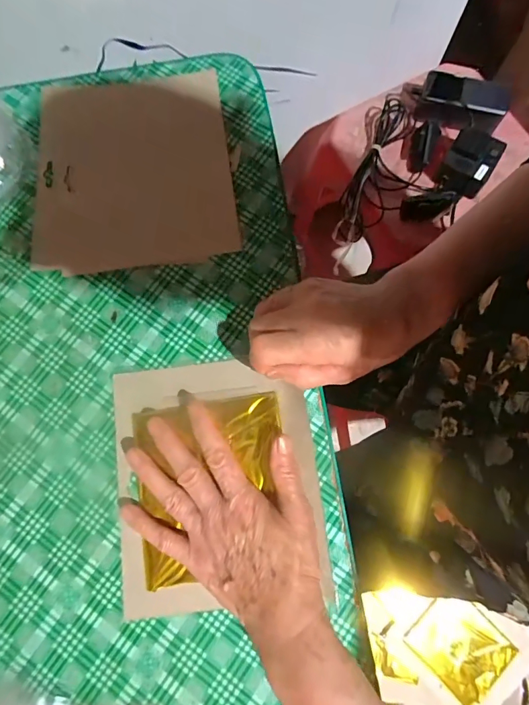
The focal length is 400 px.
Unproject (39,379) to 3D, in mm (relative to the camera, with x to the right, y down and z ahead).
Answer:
(-197, 23, 349)

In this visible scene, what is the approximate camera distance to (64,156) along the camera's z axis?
1.252ft

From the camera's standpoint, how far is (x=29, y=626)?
31.1cm

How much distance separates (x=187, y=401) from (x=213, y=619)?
0.171 meters

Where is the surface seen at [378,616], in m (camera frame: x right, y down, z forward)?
(0.185, 0.428, 0.646)

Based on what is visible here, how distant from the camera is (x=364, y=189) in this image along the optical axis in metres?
0.637

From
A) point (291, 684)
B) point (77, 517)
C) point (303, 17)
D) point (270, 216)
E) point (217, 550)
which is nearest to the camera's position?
point (291, 684)

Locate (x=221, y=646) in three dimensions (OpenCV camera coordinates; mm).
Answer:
(-33, 226, 307)

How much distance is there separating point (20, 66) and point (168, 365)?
0.499 m

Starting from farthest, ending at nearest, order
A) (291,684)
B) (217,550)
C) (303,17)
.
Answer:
(303,17)
(217,550)
(291,684)

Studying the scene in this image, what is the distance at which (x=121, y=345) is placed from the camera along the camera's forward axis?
1.159 ft

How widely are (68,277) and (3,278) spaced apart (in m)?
0.061

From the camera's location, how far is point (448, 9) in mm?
675

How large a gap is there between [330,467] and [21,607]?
0.269m

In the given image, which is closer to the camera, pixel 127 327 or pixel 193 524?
pixel 193 524

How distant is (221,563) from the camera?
0.943 feet

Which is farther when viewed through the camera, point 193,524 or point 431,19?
point 431,19

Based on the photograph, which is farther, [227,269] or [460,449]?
[227,269]

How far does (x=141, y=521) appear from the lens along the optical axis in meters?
0.313

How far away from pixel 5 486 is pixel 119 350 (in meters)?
0.145

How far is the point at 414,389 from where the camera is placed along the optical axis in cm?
36.4

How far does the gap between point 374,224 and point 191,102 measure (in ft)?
1.192

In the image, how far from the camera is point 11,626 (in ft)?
1.025
